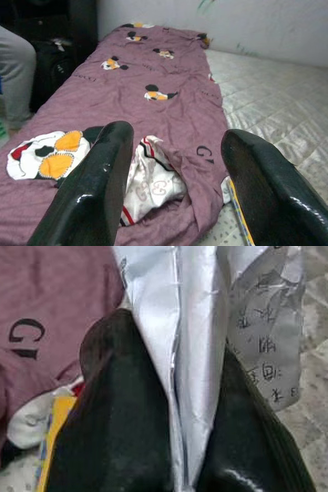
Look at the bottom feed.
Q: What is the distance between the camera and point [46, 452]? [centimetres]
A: Roughly 45.0 cm.
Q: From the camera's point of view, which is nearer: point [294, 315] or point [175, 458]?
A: Point [175, 458].
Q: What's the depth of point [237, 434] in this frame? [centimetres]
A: Roughly 6.1 cm.
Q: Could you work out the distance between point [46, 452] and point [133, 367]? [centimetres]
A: Roughly 40.9 cm.
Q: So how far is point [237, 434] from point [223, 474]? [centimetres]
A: Roughly 0.5 cm.
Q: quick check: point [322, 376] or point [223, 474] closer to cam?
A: Point [223, 474].
